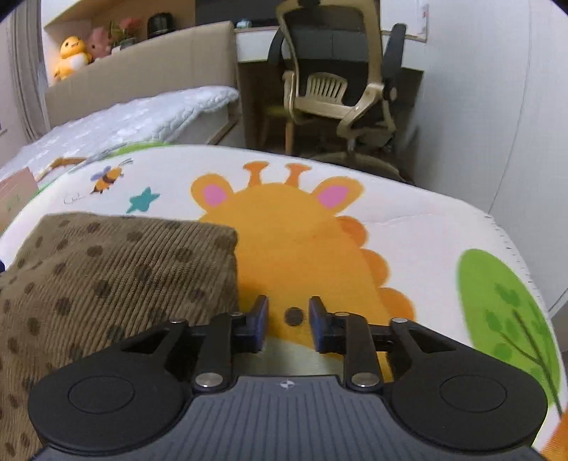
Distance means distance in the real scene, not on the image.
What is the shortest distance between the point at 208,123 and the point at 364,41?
2.513 feet

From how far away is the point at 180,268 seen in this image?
0.12 meters

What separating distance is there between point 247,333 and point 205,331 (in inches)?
0.59

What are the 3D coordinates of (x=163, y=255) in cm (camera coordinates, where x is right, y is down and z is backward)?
(-6.1, 0.7, -12.0)

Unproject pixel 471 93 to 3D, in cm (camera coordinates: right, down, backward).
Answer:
(62.0, -50.2, -63.7)

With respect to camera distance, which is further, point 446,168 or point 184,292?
point 446,168

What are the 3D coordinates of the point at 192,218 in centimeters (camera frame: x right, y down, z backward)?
(-8.9, -2.2, -23.9)

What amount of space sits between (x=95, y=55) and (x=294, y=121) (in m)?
1.67

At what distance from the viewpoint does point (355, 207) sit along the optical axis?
0.24 meters

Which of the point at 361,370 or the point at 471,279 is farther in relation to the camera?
the point at 471,279

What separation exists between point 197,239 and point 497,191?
2.644 ft

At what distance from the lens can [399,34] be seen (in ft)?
2.06

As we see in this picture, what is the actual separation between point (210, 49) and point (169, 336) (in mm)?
1286

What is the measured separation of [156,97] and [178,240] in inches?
47.53

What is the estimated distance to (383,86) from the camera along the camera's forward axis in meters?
0.76

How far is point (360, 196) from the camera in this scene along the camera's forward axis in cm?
24.9

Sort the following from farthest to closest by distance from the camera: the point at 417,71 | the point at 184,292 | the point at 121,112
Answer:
the point at 417,71 → the point at 121,112 → the point at 184,292

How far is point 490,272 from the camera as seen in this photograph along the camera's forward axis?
0.18 m

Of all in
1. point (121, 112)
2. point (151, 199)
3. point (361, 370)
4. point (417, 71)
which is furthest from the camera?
point (417, 71)

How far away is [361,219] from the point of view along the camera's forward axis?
0.23 metres

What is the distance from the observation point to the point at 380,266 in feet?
0.61

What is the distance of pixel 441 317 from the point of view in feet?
0.49

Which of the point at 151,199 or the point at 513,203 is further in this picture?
the point at 513,203
